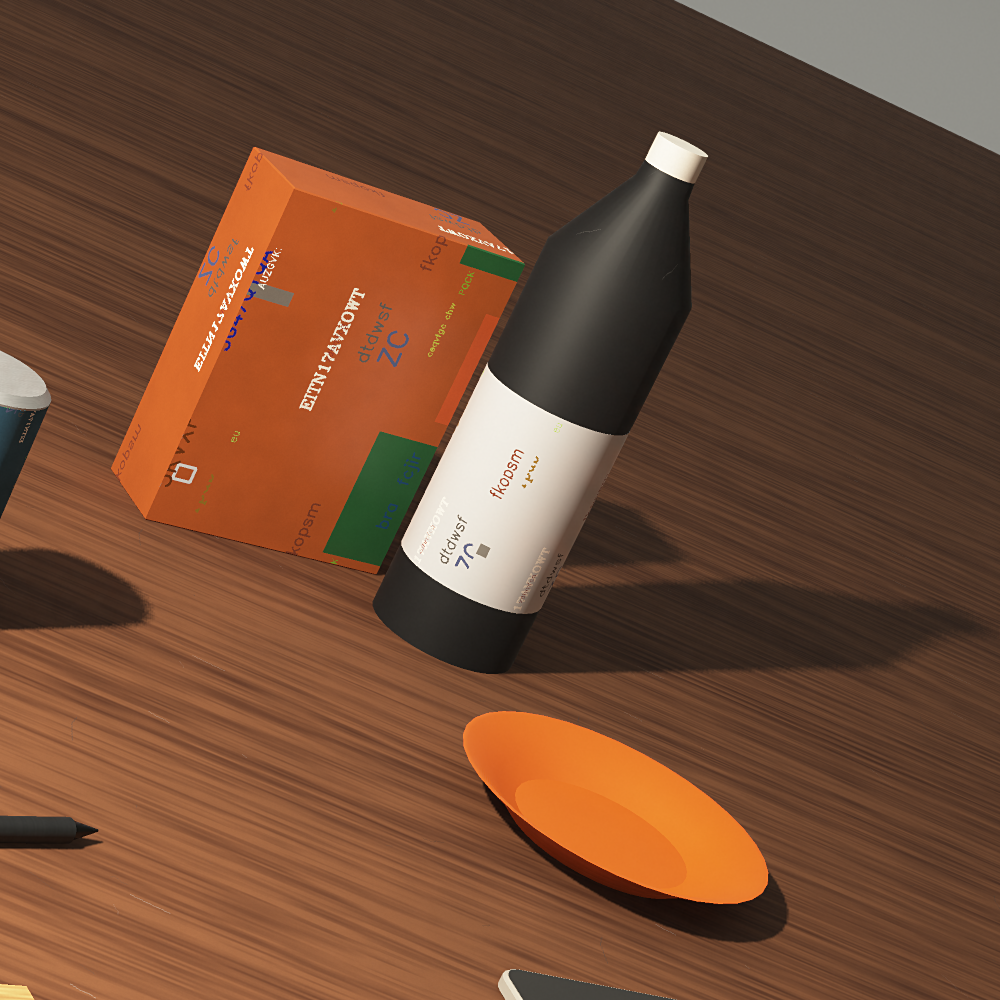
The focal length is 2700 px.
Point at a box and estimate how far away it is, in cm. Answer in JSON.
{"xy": [314, 365], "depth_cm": 149.8}
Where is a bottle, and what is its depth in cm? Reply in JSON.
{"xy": [547, 420], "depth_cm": 146.2}
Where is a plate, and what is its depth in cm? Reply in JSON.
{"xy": [613, 811], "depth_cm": 140.5}
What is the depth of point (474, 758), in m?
1.341
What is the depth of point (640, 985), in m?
1.240
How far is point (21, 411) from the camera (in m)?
1.209
